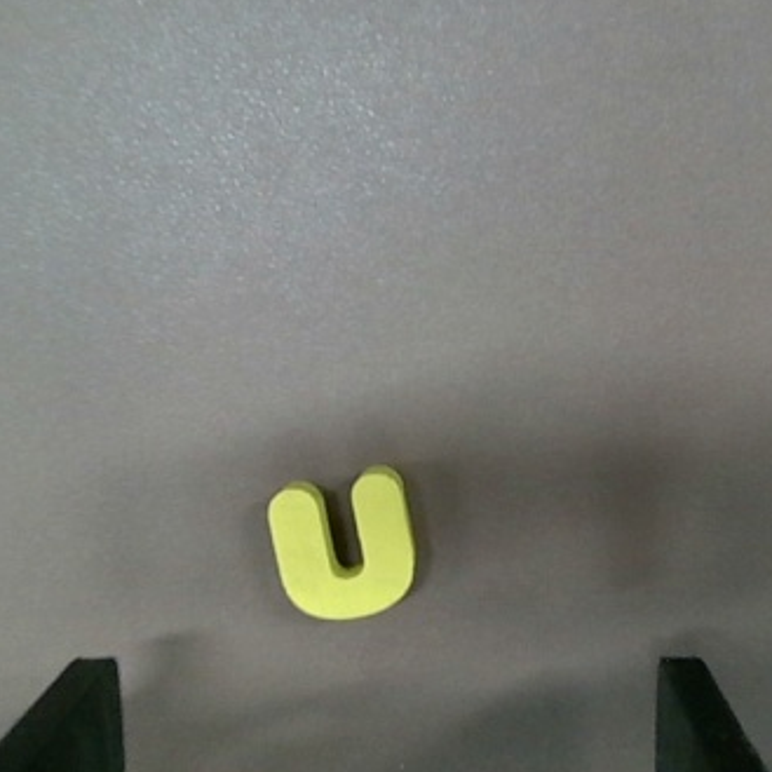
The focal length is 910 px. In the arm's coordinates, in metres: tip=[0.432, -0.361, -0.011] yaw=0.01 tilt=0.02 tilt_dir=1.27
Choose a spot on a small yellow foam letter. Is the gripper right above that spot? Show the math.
Small yellow foam letter: at (334, 592)
Going straight down, the gripper lands at: (391, 678)
Offset right in the image ~ -0.009 m
Offset up in the image ~ 0.018 m
Image right, in the arm's axes = (cos(yaw), sin(yaw)) = (cos(0.01), sin(0.01)) = (1.000, 0.010)
Image up, in the arm's axes = (-sin(yaw), cos(yaw)) = (-0.010, 1.000)
Move = offset right * image right + offset up * image up = -0.009 * (1.000, 0.010) + 0.018 * (-0.010, 1.000) = (-0.009, 0.018) m
Goal = tip + move = (0.432, -0.361) + (-0.009, 0.018) = (0.423, -0.343) m
Length of the move = sqrt((-0.009)**2 + 0.018**2) = 0.02012 m
Lined up (within 0.02 m)? 0.02012 >= 0.02, so no
